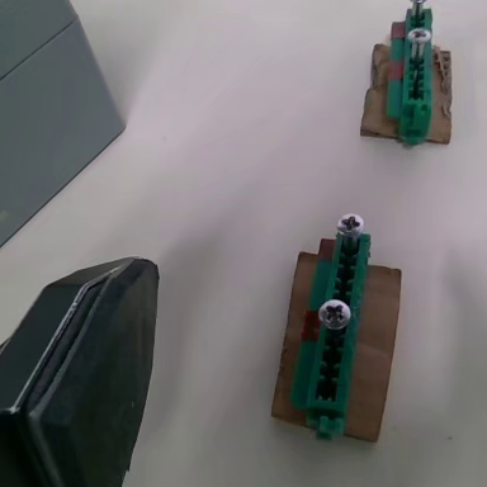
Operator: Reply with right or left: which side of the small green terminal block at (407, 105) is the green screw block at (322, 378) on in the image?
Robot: Left.
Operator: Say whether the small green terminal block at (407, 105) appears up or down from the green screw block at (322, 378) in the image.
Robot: Up.
